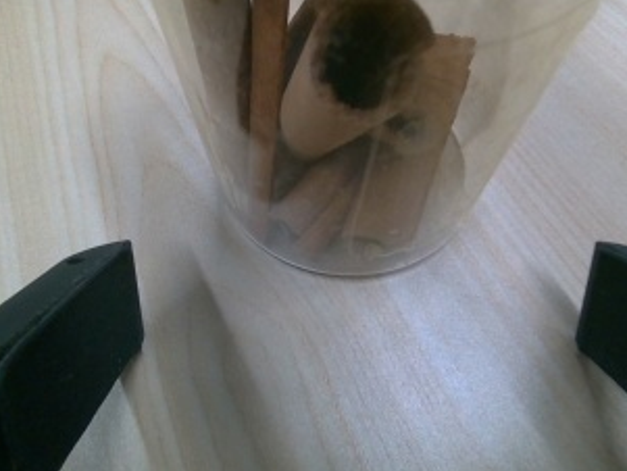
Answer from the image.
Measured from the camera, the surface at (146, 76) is 13 centimetres away.
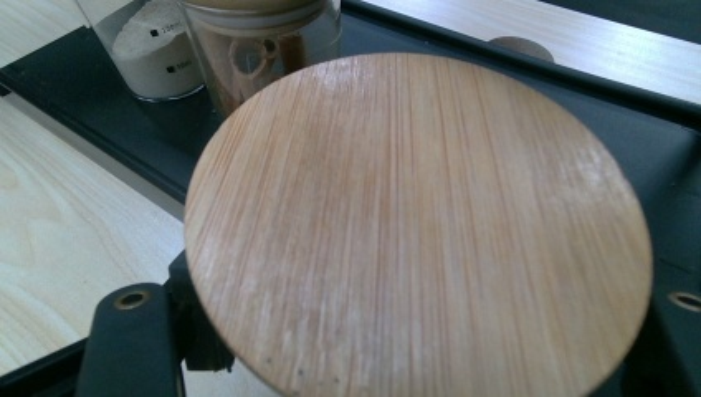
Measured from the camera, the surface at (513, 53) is 24 centimetres away.
